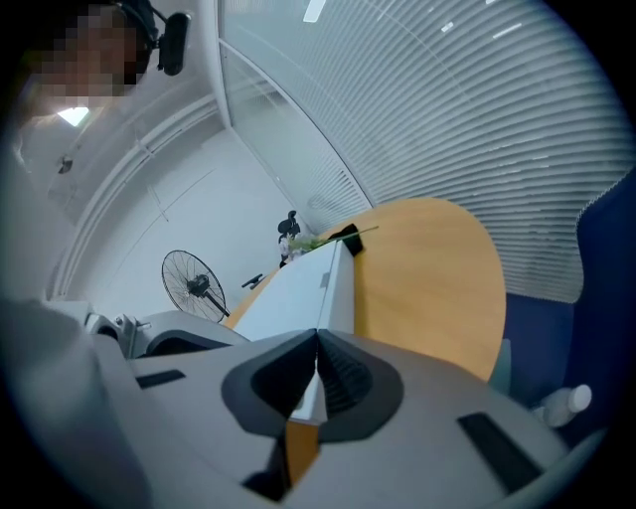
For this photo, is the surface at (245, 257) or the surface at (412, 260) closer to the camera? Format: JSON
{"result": "surface at (412, 260)"}

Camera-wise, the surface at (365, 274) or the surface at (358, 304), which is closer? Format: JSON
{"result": "surface at (358, 304)"}

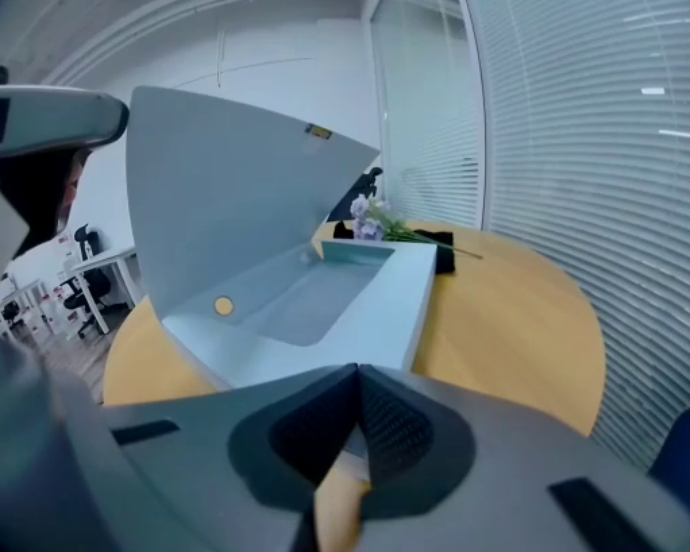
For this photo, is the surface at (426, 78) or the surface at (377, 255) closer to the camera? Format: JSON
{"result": "surface at (377, 255)"}

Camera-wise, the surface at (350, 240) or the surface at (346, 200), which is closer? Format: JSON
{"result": "surface at (350, 240)"}

